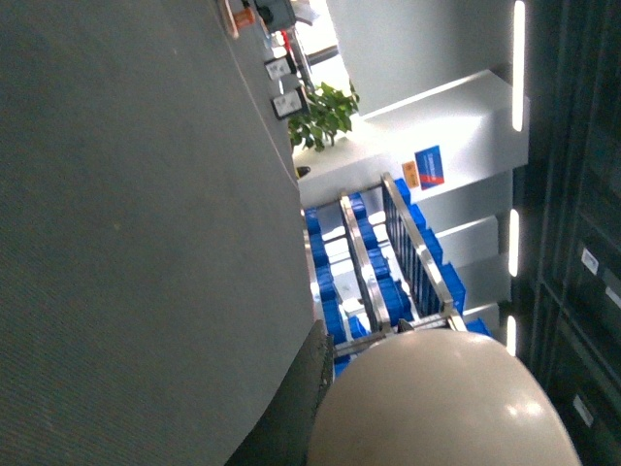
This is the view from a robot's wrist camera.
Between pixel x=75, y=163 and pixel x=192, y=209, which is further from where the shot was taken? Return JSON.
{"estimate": "pixel x=192, y=209"}
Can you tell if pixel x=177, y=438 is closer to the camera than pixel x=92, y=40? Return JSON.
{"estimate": true}
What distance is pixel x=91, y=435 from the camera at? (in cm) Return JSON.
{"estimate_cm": 22.3}
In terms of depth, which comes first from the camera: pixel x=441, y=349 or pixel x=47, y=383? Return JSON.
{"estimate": "pixel x=441, y=349"}
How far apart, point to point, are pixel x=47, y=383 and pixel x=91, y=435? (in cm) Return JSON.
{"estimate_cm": 4.2}
